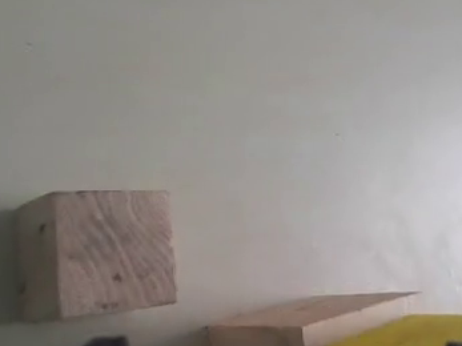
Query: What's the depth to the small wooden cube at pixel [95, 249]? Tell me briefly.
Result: 259 mm from the camera.
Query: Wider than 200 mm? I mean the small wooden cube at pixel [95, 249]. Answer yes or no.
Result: No.
